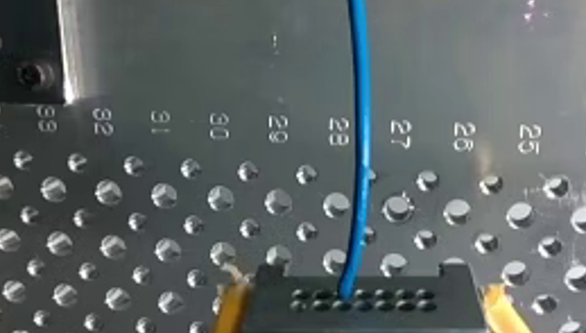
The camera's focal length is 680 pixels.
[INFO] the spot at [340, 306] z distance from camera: 4.6in.
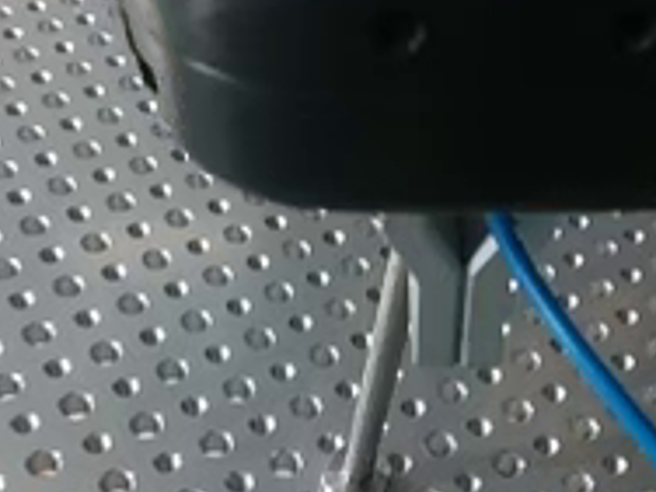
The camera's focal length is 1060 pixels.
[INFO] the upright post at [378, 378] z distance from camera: 9.8in.
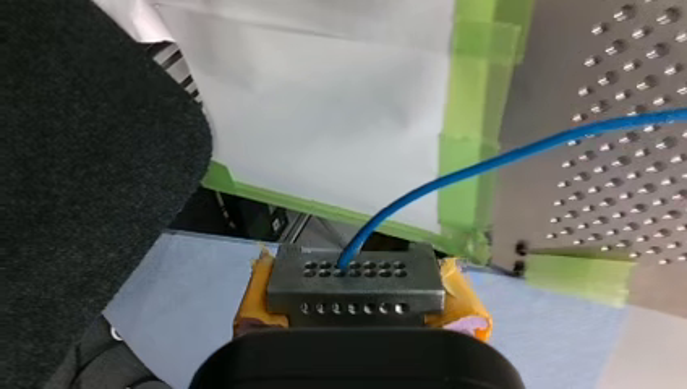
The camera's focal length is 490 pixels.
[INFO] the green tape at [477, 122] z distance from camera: 13.5in.
